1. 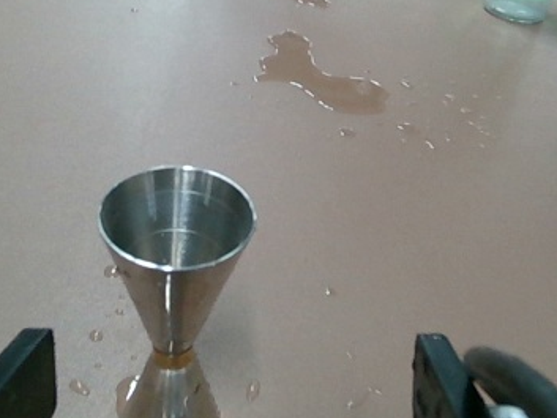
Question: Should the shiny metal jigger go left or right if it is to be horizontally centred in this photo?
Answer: Right

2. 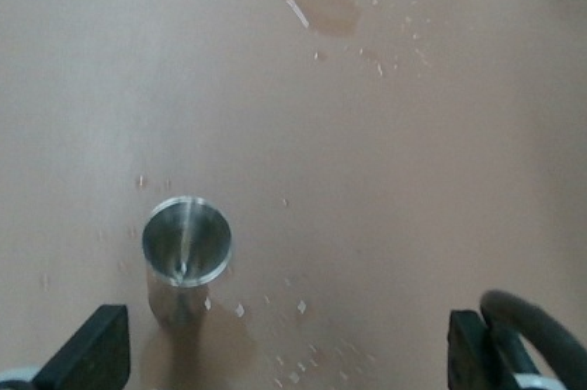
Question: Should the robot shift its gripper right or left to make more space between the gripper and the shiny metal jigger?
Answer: Right

